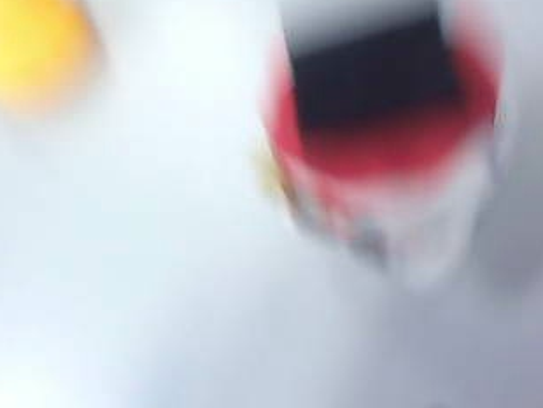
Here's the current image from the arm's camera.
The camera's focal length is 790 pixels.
Measured point to point, the white doll at (389, 147) and point (0, 314) are 13.3 centimeters apart.
The white doll at (389, 147) sits 14.9 centimeters from the camera.
A string stretched from point (515, 253) to point (41, 221) would measure 13.4 centimeters.
For point (79, 4) versus point (515, 253), the deeper object is point (79, 4).
Measured from the camera, point (41, 221) is 23.7 centimeters away.
Behind point (319, 405), at a greater camera distance, sits point (0, 314), by 4.5 centimeters.
From where the picture was taken, point (254, 81) is about 22.9 centimeters away.
The real-world distance between point (447, 126) and point (319, 405) is approximately 7.2 centimeters.
